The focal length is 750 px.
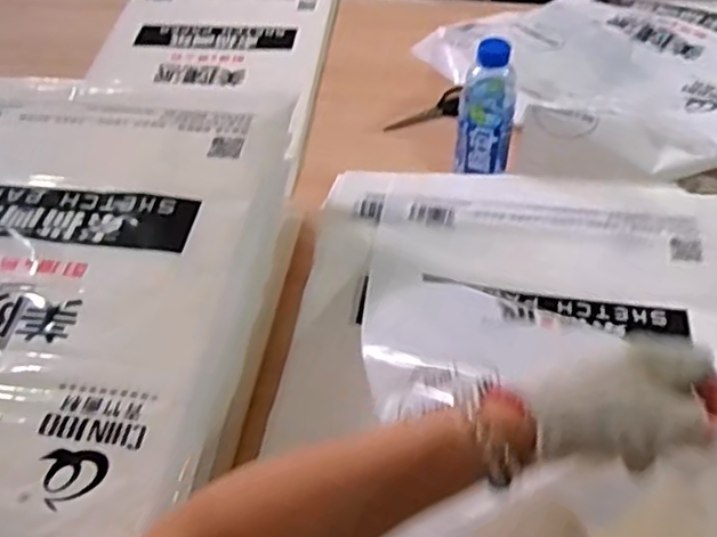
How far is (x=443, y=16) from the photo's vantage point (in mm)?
1308

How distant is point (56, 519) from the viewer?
481mm

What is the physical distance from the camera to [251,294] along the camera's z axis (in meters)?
0.83

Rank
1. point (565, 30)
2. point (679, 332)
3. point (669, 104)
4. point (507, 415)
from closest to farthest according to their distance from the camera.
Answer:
point (507, 415) → point (679, 332) → point (669, 104) → point (565, 30)

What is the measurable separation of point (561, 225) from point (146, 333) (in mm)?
495

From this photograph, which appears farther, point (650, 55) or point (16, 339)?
point (650, 55)

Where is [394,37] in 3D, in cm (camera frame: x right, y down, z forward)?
(5.8, -37.8, 126.3)

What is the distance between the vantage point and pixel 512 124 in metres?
0.96

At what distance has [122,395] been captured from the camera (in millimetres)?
548

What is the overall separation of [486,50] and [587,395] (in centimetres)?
61.1

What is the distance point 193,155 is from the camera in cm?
73.9

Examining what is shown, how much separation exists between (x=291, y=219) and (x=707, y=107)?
1.907 ft

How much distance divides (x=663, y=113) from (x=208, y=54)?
69.1 centimetres

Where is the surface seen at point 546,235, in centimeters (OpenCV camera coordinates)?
(21.1, -3.6, 85.4)

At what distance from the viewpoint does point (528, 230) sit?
858mm

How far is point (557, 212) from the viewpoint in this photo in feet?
2.87

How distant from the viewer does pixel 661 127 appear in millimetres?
998

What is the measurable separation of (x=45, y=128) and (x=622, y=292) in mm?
625

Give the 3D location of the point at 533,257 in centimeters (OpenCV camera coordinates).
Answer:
(19.3, -1.1, 83.6)

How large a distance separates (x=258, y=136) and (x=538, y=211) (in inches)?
13.22

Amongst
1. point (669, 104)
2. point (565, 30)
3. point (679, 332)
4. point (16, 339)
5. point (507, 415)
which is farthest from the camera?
point (565, 30)

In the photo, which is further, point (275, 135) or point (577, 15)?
point (577, 15)

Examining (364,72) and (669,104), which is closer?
(669,104)
